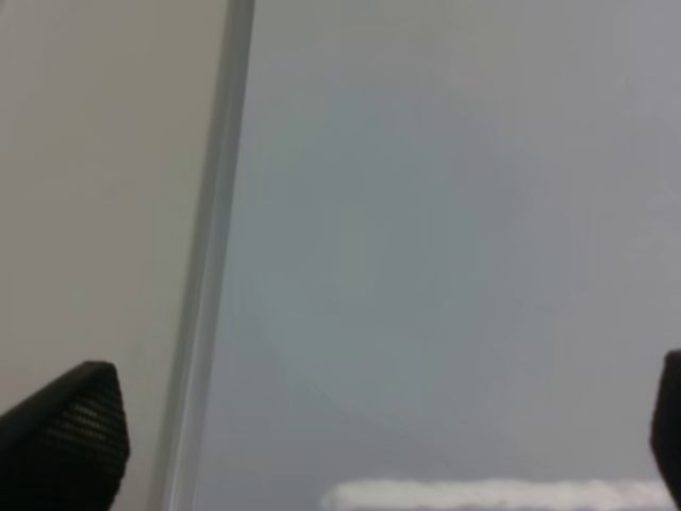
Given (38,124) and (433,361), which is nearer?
(433,361)

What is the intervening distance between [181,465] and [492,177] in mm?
271

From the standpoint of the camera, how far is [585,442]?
0.373m

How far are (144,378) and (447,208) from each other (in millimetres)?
225

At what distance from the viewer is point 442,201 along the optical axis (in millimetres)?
439

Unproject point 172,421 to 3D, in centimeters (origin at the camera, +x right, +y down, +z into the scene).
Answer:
(-10.0, 10.2, 39.1)

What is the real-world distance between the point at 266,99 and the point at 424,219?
0.501 ft

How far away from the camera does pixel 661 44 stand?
483 mm

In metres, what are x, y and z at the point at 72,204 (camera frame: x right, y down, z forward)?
(-0.188, -0.033, 0.461)

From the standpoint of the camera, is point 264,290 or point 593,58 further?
point 593,58

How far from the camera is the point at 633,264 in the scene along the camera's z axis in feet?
1.361

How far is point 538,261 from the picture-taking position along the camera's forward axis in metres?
0.418

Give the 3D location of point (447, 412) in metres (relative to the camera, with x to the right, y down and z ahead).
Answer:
(0.064, 0.095, 0.382)

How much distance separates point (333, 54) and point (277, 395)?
262mm

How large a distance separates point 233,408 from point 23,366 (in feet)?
0.457

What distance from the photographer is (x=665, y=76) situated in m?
0.471

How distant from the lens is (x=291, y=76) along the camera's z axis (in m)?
0.492

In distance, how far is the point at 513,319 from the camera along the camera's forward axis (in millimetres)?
403

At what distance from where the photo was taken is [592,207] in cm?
43.1

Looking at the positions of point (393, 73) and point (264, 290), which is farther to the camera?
point (393, 73)
